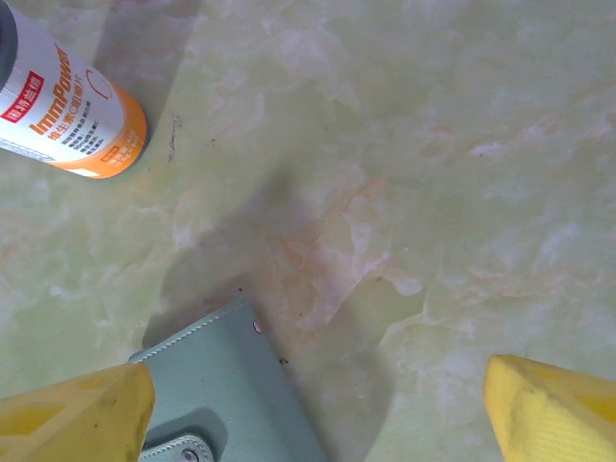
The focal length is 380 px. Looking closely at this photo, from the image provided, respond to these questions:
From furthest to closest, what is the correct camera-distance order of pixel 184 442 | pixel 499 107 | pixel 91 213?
pixel 91 213 → pixel 499 107 → pixel 184 442

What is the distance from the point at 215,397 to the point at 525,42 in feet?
0.74

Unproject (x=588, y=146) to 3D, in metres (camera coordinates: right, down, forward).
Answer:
(0.132, -0.040, 0.177)

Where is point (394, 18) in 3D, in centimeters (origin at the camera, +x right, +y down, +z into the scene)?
(4.4, -11.3, 19.7)

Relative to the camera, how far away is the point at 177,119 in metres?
0.21

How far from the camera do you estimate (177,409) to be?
0.555ft

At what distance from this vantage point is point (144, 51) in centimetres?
21.8

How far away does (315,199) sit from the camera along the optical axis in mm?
193

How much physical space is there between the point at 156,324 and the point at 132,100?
0.395 feet

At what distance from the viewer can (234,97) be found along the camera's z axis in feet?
0.68

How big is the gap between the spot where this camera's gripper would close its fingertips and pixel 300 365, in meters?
0.10

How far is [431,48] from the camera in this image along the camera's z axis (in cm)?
19.3

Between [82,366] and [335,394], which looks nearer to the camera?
[335,394]

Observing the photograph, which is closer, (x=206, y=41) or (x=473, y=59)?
(x=473, y=59)

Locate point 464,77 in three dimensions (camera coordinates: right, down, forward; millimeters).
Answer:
(78, -78, 189)

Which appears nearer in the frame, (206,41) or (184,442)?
(184,442)

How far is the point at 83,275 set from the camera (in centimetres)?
20.8

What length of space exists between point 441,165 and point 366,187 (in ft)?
0.13

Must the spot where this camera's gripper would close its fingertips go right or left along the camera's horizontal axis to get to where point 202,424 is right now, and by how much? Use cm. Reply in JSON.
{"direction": "left", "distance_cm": 5.0}

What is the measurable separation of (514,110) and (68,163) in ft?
0.72

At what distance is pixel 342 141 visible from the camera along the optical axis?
0.638ft

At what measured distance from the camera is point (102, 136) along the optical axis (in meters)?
0.18

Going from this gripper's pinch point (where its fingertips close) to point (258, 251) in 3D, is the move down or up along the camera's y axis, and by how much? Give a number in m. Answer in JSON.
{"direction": "up", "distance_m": 0.026}

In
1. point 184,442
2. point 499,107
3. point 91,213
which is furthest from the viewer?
point 91,213

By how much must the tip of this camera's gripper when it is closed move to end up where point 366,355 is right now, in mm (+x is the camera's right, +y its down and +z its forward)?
(25, 24, 88)

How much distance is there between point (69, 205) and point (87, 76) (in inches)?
3.30

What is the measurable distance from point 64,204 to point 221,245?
0.326ft
